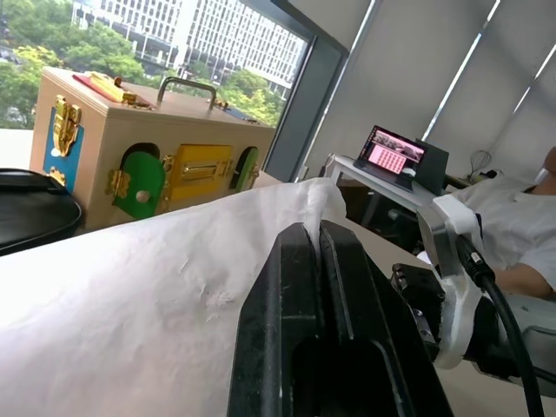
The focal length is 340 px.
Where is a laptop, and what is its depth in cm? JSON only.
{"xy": [391, 156], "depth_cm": 160.4}
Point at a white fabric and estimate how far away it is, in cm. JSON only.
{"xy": [518, 219], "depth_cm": 90.9}
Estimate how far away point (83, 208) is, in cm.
34.9
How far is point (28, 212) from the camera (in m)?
0.302
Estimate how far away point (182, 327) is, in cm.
8.2
